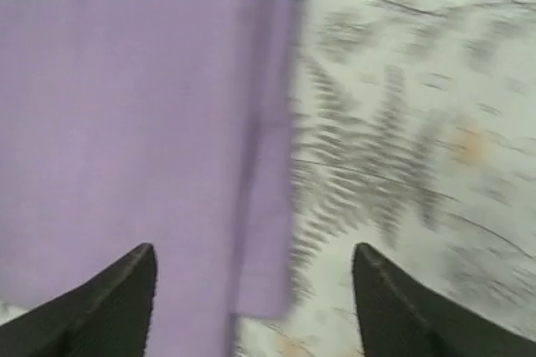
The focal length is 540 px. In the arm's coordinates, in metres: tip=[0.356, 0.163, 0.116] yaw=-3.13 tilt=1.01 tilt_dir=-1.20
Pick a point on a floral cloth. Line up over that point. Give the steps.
Floral cloth: pixel (498, 77)
Spot straight below the gripper: (367, 240)
Gap right in the image ≈ 0.055 m
Gap up in the image ≈ 0.064 m
Image right, in the arm's axes = (cos(yaw), sin(yaw)) = (cos(-3.13), sin(-3.13)) = (-1.000, -0.012)
Image up, in the arm's axes = (-sin(yaw), cos(yaw)) = (0.012, -1.000)
Move = gap right × image right + gap up × image up = 0.055 × (-1.000, -0.012) + 0.064 × (0.012, -1.000) = (-0.054, -0.065) m
Target = tip + move = (0.356, 0.163) + (-0.054, -0.065) = (0.302, 0.098) m
Distance to move = √((-0.054)² + (-0.065)²) = 0.085 m
Lined up before moving (within 0.02 m)? 0.085 ≥ 0.02, so no
